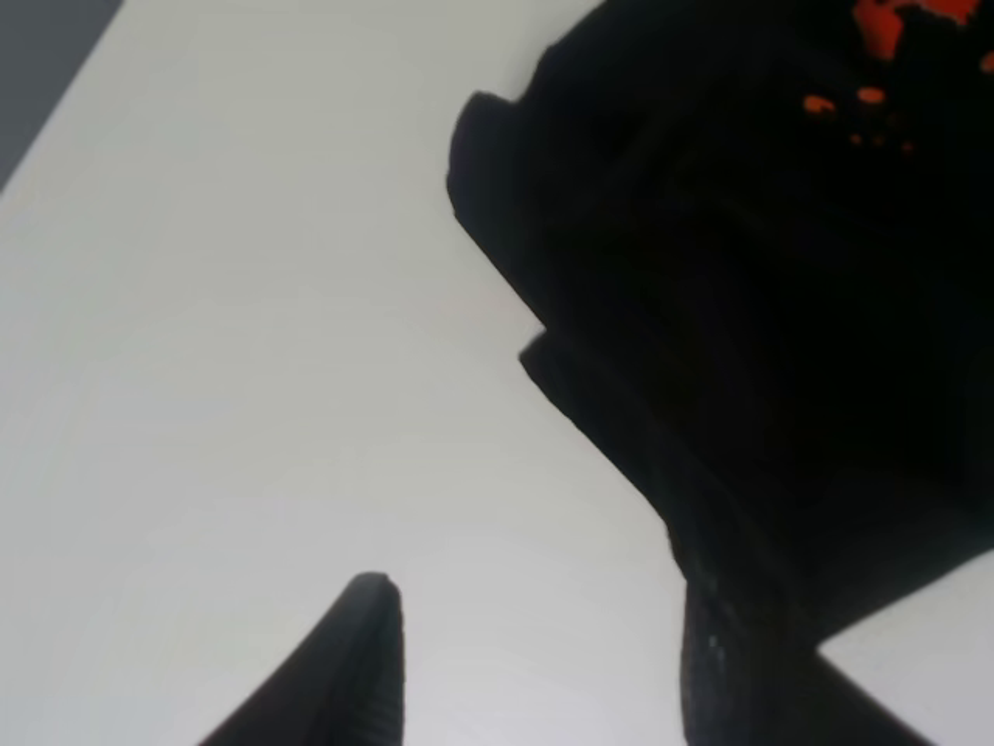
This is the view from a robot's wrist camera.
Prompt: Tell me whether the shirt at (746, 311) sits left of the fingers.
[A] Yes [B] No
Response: B

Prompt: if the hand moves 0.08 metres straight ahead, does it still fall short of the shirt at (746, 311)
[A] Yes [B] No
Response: A

